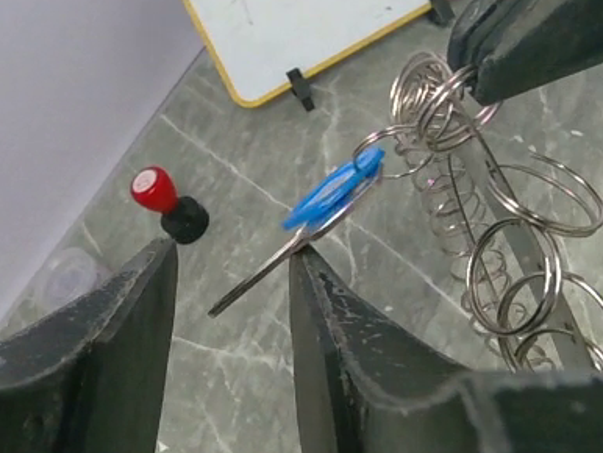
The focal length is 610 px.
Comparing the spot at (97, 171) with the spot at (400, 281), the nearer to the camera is the spot at (400, 281).
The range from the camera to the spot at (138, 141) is 0.673 meters.
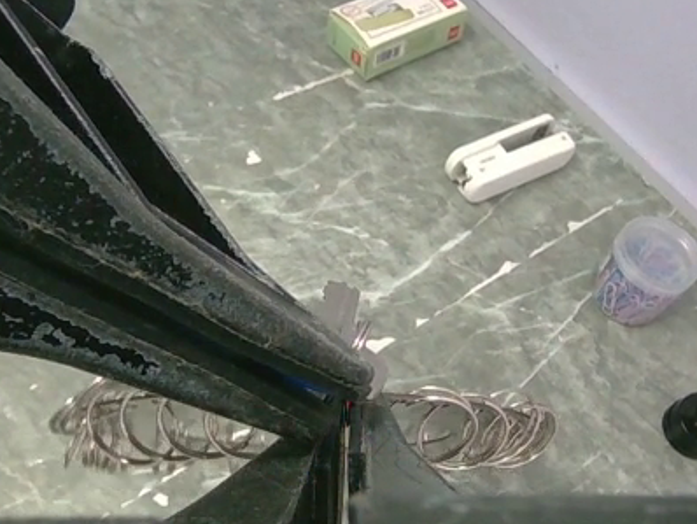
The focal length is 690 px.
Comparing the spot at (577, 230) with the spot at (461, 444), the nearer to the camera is the spot at (461, 444).
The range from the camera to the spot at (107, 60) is 0.571 meters.
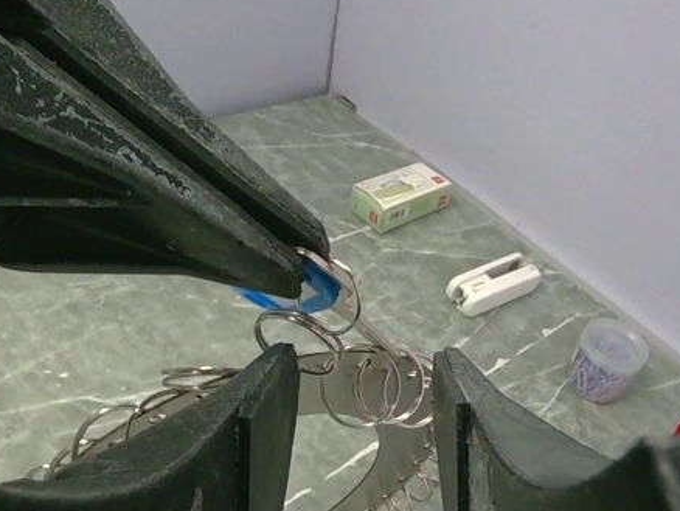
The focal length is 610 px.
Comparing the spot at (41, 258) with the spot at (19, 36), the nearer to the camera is the spot at (19, 36).
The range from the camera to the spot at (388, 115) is 0.877 meters.
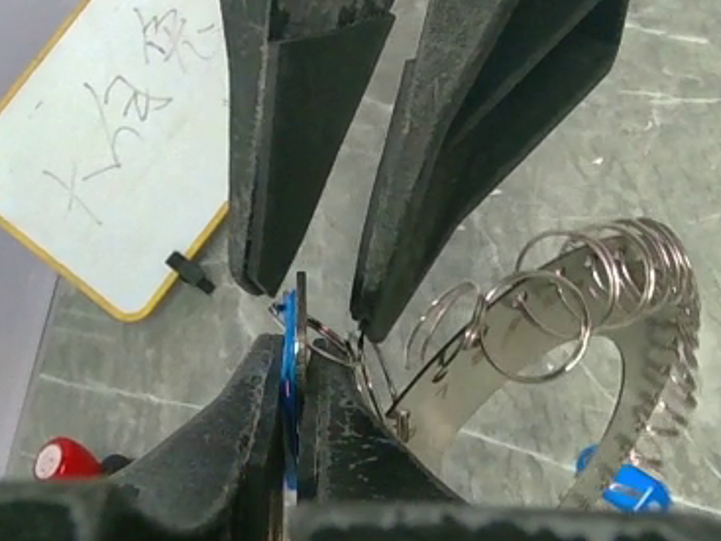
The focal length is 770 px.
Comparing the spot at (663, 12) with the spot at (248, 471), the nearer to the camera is the spot at (248, 471).
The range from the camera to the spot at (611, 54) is 0.153 meters.
